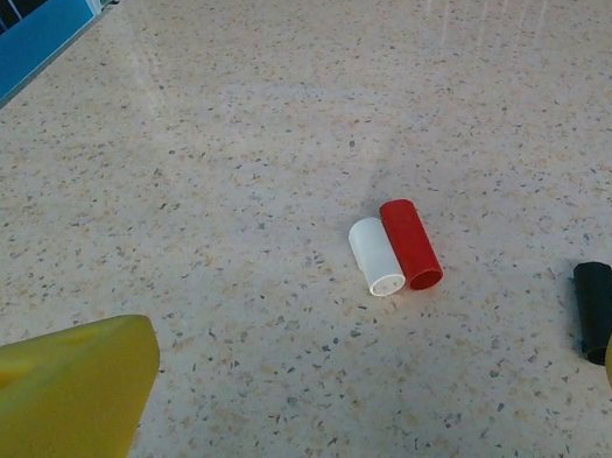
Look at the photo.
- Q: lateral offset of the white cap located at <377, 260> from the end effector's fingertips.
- left by 0.1 cm
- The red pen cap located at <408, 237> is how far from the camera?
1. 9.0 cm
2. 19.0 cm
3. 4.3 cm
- 2
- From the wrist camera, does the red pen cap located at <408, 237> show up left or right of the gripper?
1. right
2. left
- 1
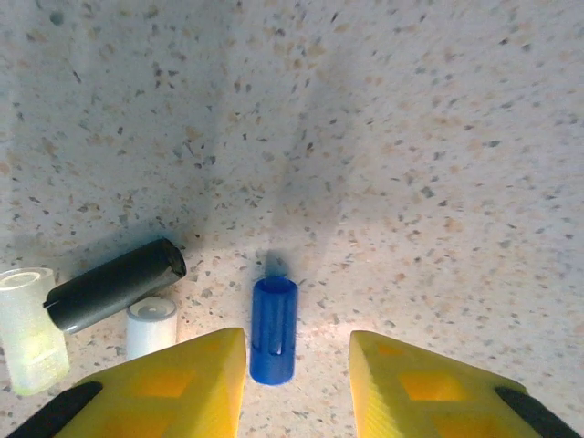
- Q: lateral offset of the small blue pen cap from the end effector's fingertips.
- left by 0.7 cm
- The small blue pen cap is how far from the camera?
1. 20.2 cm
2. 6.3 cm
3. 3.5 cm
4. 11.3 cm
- 4
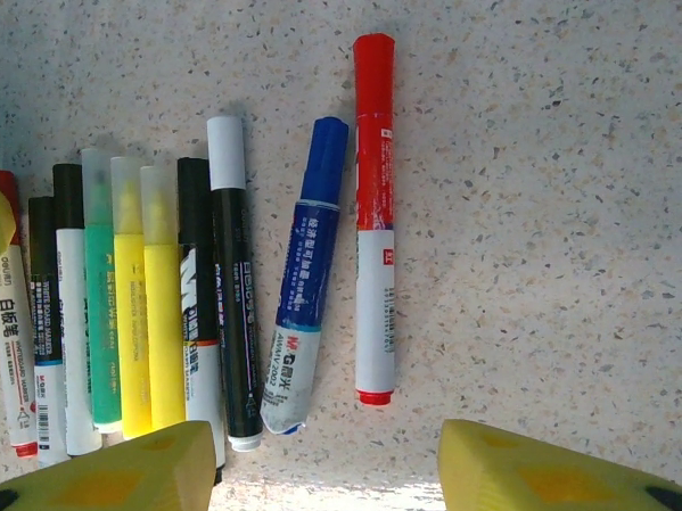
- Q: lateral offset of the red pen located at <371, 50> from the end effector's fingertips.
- right by 1.8 cm
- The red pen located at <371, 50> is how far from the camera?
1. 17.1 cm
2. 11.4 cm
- 1
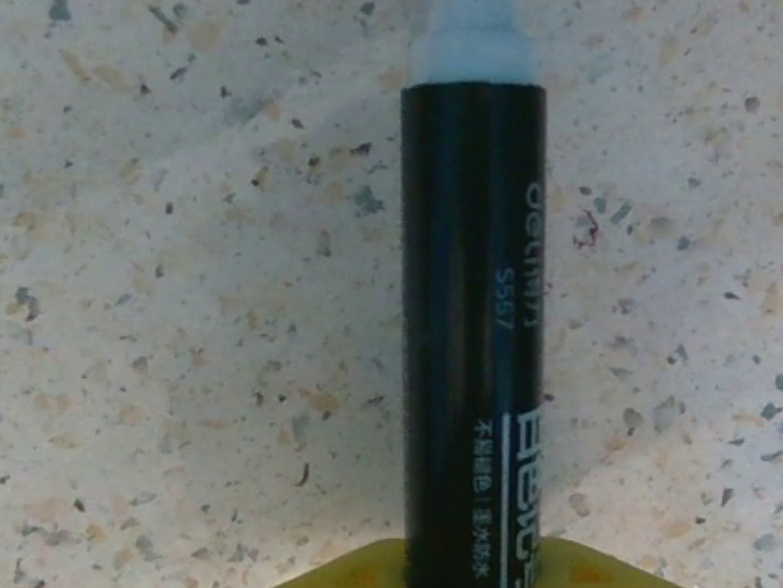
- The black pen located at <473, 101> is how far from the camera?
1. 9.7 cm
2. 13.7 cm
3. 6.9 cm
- 3
